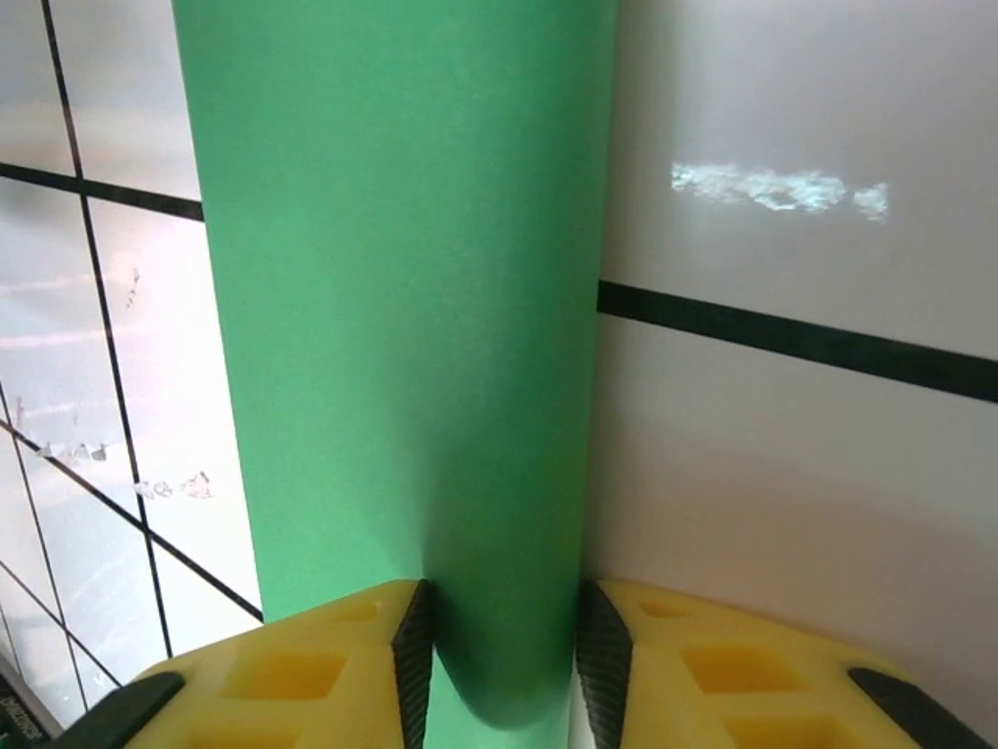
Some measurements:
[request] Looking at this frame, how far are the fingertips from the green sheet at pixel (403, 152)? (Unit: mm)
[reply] About 66 mm.
